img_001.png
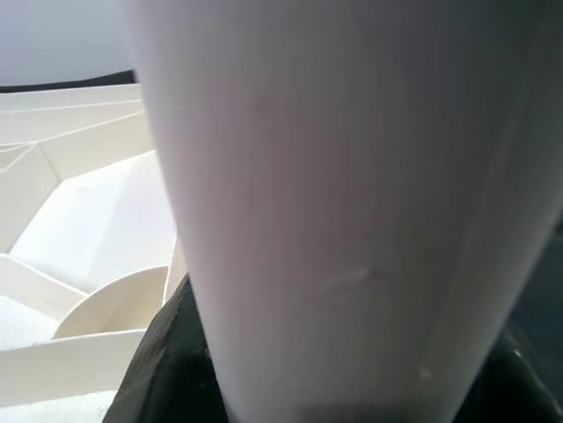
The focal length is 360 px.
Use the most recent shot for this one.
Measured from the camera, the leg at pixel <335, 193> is 5 centimeters away.
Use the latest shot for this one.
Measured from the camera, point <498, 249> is 6 centimeters away.
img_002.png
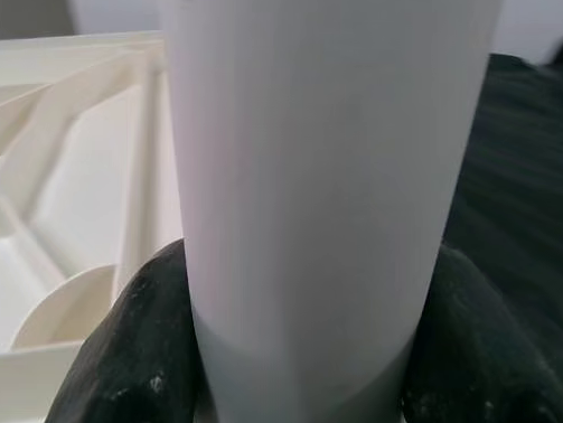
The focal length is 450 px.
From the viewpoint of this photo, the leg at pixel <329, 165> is 5 centimeters away.
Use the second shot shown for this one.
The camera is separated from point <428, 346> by 6 centimeters.
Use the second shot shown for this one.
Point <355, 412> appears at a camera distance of 6 centimeters.
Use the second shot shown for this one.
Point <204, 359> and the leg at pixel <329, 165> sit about 4 centimeters from each other.
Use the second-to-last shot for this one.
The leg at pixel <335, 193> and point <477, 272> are 3 centimeters apart.
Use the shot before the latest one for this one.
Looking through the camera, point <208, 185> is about 5 centimeters away.
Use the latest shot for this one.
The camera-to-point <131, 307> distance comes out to 6 centimeters.
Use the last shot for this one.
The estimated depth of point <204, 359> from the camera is 7 centimeters.
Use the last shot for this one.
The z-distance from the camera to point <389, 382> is 6 centimeters.
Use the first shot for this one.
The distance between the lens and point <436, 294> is 6 centimeters.
